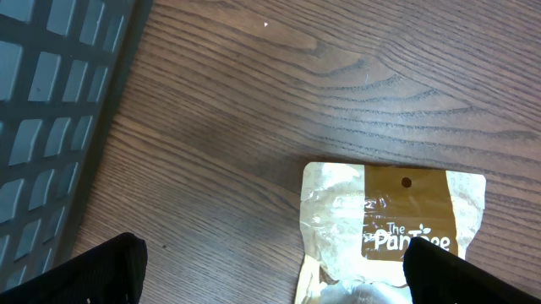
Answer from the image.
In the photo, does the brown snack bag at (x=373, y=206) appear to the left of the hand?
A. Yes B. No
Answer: B.
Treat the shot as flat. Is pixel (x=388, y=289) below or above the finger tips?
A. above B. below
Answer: B.
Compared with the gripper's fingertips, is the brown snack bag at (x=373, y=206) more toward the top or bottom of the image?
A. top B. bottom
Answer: A.
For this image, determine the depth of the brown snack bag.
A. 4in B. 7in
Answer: B.
